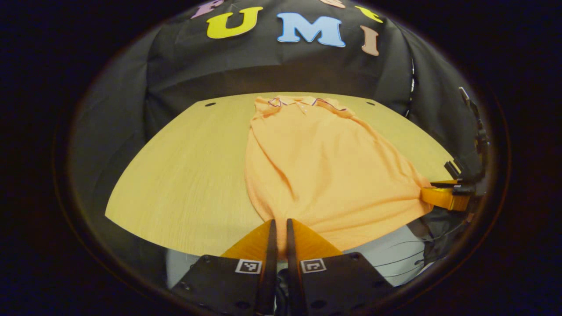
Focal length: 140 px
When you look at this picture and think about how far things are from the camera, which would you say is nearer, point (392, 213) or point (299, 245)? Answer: Point (299, 245).
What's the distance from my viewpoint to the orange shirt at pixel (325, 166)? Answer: About 0.234 meters.
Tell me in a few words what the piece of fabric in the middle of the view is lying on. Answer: The wooden table
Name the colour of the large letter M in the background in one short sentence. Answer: The letter M is light blue.
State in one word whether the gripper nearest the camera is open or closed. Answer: Closed
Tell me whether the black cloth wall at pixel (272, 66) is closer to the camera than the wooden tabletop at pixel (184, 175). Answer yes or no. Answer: No.
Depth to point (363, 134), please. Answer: About 0.323 meters.
